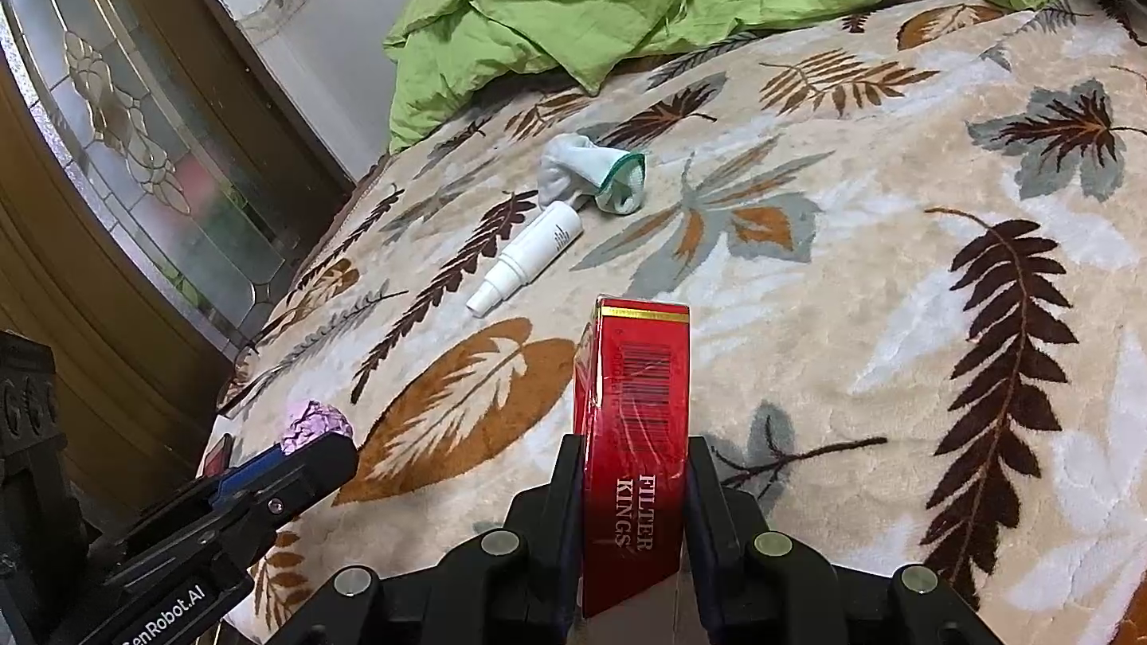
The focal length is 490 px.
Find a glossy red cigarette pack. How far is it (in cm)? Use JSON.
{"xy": [634, 408], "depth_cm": 10.9}
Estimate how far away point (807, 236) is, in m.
0.25
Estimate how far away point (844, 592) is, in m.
0.07
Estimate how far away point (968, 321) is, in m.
0.17
